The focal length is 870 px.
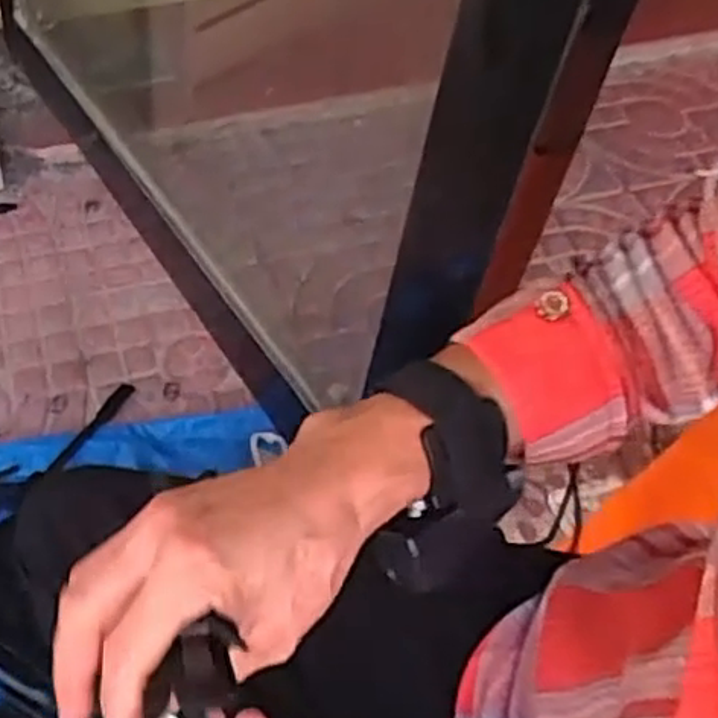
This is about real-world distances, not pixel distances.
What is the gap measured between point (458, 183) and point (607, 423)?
2.764ft

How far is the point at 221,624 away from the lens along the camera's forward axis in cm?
31.0

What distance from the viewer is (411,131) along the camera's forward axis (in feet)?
4.229

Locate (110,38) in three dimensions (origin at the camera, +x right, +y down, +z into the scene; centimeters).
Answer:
(-37.9, -49.6, 125.8)

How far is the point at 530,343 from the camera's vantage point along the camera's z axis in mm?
377

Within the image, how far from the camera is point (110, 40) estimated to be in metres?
1.258

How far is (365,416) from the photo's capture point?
1.192ft

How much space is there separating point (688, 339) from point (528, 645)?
5.97 inches

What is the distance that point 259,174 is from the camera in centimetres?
120.9

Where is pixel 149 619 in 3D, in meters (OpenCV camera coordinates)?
(-0.074, 0.090, 0.306)

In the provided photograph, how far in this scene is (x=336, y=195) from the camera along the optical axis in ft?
4.092

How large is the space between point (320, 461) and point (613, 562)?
0.516 ft

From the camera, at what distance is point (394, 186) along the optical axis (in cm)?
124.8

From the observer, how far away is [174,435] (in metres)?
0.929

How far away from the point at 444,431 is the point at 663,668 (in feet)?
0.345

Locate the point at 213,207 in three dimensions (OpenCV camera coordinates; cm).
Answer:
(-19.9, -20.8, 116.8)

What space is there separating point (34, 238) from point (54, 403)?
10.49 inches
